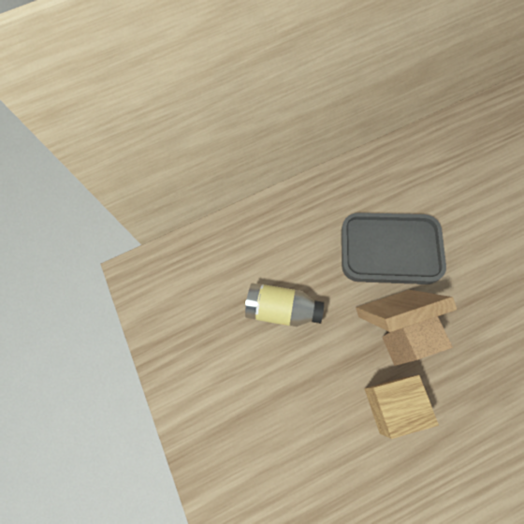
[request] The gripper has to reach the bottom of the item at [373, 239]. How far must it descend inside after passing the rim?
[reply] Approx. 1.1 centimetres.
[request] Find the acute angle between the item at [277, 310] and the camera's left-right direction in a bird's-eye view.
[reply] Approx. 11°.
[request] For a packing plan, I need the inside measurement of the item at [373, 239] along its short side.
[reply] Approx. 9.3 centimetres.
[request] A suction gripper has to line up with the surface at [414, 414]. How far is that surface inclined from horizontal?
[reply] Approx. 0°.
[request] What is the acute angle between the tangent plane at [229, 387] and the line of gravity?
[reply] Approx. 90°.
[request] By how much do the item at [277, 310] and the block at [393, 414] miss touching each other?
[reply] Approx. 9.9 centimetres.
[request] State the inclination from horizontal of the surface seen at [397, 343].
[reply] Approx. 90°.
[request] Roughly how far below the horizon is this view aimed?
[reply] Approx. 70°.
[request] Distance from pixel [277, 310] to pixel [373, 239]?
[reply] Approx. 19.1 centimetres.
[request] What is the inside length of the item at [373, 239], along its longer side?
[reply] Approx. 13.2 centimetres.
